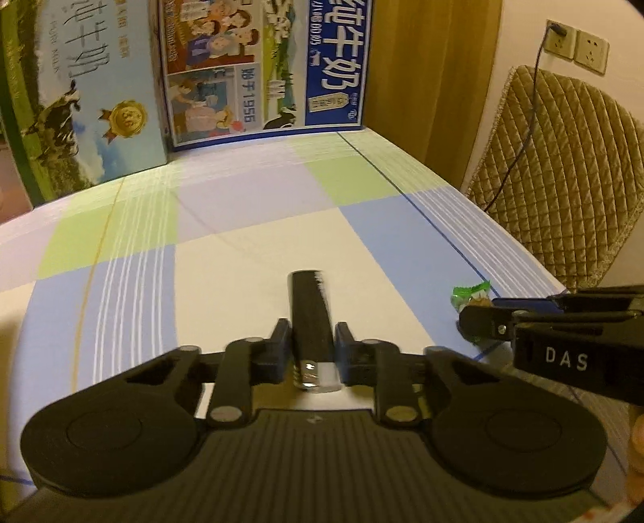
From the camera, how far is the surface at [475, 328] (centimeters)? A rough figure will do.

16 cm

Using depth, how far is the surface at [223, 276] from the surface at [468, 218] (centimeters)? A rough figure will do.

23 cm

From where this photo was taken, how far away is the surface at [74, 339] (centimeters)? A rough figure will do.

15 cm

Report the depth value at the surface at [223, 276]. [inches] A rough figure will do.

8 in

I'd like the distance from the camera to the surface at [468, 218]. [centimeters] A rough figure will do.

27 cm

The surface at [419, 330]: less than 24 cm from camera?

Yes

